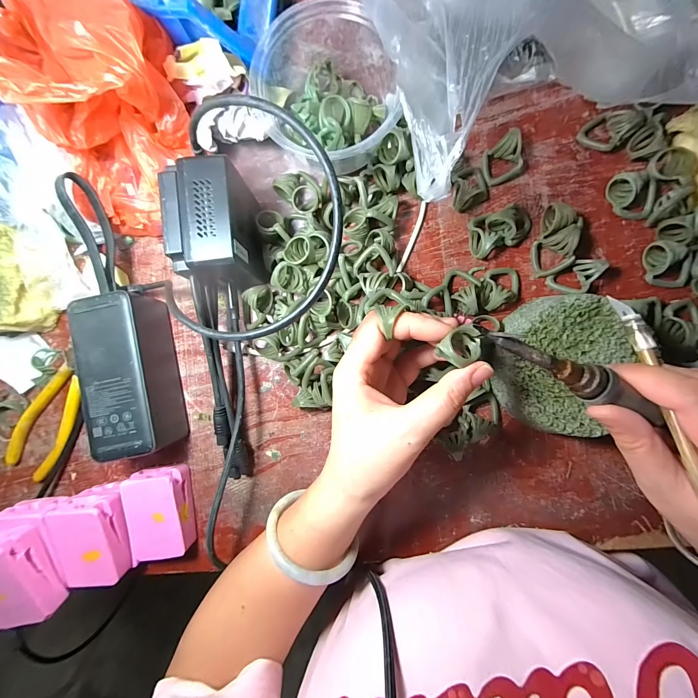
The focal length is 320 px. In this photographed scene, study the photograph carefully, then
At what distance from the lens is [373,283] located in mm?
252

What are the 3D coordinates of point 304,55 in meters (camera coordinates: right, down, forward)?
(-0.040, -0.263, 0.283)

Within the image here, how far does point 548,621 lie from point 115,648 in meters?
1.710

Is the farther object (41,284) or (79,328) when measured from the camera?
(41,284)

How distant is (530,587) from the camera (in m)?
0.192

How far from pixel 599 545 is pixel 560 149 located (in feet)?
1.106

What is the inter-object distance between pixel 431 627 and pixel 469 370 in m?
0.150

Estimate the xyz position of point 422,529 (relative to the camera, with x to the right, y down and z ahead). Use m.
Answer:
(0.064, 0.158, 0.277)

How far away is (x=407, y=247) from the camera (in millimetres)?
277

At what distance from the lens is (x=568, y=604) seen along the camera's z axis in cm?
17.9

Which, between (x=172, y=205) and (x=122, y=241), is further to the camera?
(x=122, y=241)

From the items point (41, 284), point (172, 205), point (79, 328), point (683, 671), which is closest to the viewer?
point (683, 671)

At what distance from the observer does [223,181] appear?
0.217 metres

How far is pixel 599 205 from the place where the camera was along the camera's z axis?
10.51 inches

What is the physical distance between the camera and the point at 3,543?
23.0cm

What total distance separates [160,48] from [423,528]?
43.6cm

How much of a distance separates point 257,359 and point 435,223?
0.200 meters

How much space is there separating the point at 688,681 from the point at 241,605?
24.5 cm

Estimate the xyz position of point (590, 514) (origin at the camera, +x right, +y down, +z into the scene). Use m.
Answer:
(0.203, 0.139, 0.265)

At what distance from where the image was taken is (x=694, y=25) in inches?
8.33

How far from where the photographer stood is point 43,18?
0.681 ft

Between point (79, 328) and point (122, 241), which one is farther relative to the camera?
point (122, 241)

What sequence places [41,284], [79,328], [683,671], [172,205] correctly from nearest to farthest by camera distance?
[683,671], [172,205], [79,328], [41,284]
